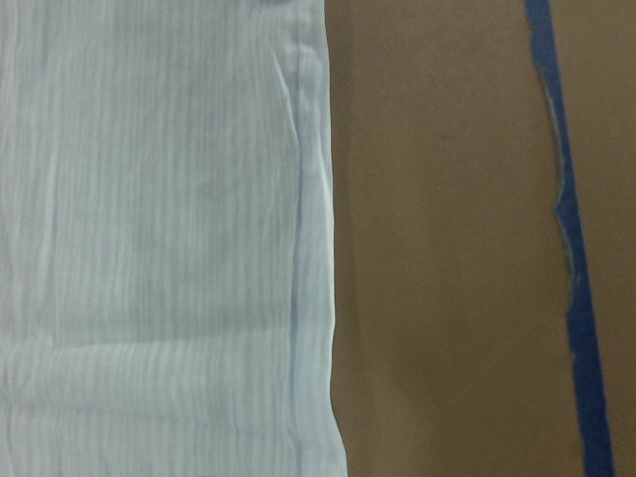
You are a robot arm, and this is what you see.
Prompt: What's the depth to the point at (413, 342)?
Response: About 6.9 inches

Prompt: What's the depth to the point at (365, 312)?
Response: About 7.1 inches

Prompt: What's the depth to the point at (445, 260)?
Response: About 7.0 inches

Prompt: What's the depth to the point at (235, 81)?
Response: About 8.0 inches

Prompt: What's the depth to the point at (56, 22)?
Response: About 8.8 inches

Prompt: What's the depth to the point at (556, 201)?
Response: About 6.9 inches

